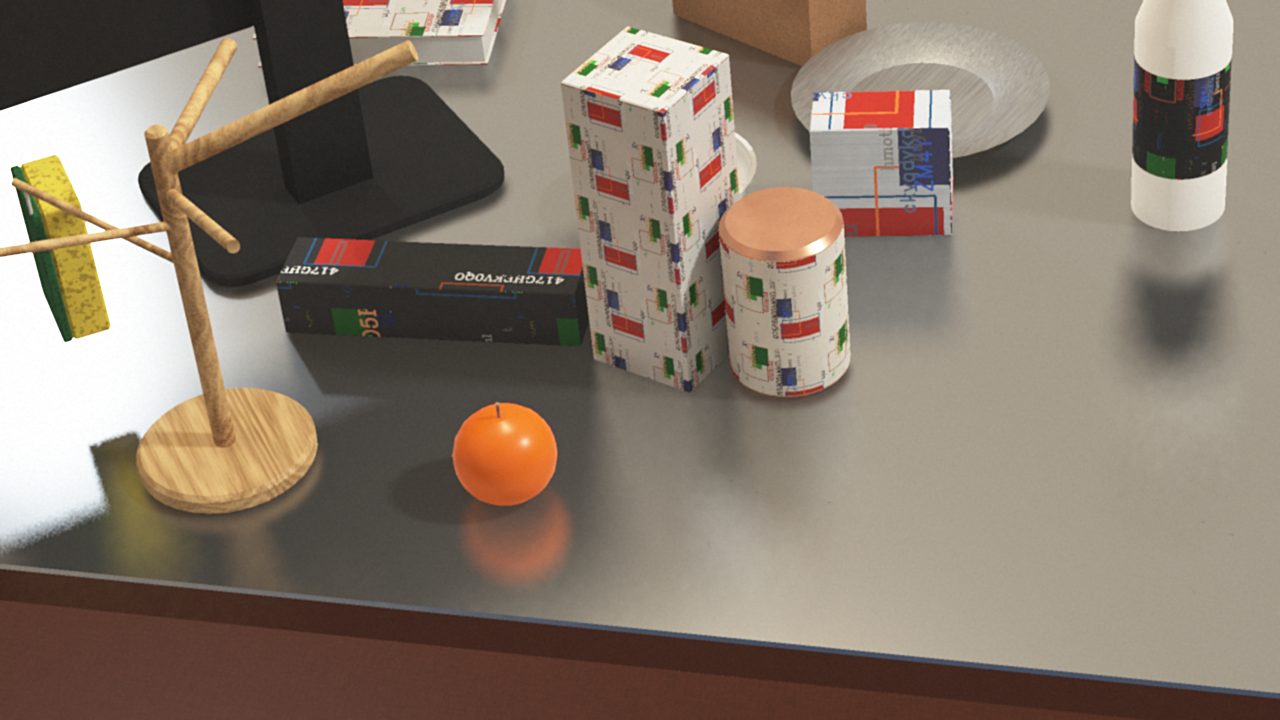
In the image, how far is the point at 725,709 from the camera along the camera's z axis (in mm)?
2723

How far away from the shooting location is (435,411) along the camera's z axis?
69.84 inches

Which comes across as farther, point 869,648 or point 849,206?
point 849,206

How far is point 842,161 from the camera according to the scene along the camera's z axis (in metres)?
1.846

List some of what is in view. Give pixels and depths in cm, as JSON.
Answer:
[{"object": "plate", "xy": [936, 59], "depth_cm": 203.4}, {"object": "box", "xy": [885, 160], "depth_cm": 184.2}]

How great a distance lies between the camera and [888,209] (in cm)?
186.5

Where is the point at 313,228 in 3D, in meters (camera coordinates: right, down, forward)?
(-0.218, -0.088, 1.925)

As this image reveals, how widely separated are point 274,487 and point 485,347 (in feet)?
0.595

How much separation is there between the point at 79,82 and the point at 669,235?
1.379 ft

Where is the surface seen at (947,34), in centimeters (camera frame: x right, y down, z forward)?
(21.8, -23.1, 204.6)

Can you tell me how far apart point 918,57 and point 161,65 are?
557mm

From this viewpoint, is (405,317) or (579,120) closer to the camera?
(579,120)

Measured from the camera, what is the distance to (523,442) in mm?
1664

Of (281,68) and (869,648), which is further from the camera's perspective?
(281,68)

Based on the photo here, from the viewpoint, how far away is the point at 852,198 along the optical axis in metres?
1.863

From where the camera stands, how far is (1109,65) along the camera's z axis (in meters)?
2.018

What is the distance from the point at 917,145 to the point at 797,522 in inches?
11.74

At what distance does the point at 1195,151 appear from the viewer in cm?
181.9
